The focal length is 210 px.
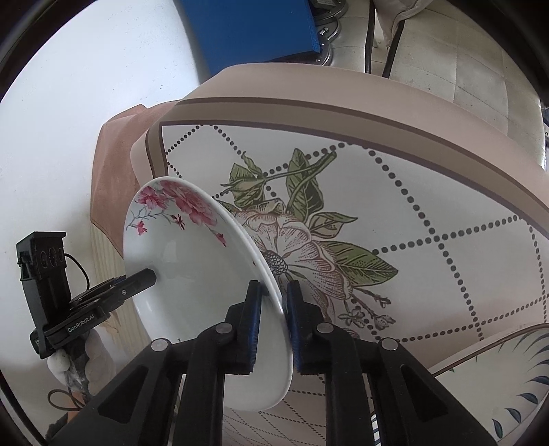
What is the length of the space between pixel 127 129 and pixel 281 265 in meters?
0.303

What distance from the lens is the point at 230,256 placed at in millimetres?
149

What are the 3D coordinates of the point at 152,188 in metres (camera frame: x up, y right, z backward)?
(0.035, -0.092, -0.142)

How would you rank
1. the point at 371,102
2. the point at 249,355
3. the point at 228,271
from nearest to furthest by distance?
1. the point at 249,355
2. the point at 371,102
3. the point at 228,271

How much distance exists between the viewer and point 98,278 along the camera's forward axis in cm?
44.0

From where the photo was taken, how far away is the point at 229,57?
382mm

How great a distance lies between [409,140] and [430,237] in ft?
0.169

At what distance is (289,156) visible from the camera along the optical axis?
0.401 feet

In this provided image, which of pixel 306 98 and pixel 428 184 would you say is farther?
pixel 306 98

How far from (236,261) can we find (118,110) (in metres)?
0.488

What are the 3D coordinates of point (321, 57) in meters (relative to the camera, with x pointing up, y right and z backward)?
(0.380, 0.106, -0.330)

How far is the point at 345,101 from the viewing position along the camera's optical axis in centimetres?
9.8

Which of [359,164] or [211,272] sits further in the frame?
[211,272]

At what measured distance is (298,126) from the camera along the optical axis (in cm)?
11.5

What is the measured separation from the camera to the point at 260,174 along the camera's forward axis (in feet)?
0.442

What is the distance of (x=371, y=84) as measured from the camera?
0.292 feet

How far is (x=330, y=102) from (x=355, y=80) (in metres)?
0.022

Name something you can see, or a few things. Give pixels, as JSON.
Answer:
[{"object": "leaf-patterned dish", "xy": [497, 387]}]
